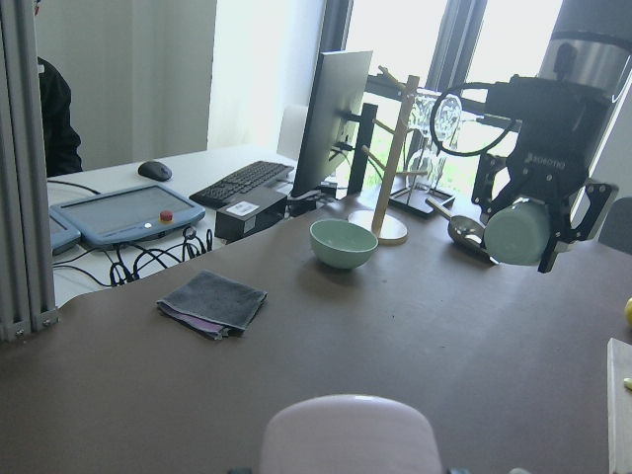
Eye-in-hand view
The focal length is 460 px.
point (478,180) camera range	0.505 metres
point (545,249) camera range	0.461 metres
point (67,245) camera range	0.945 metres
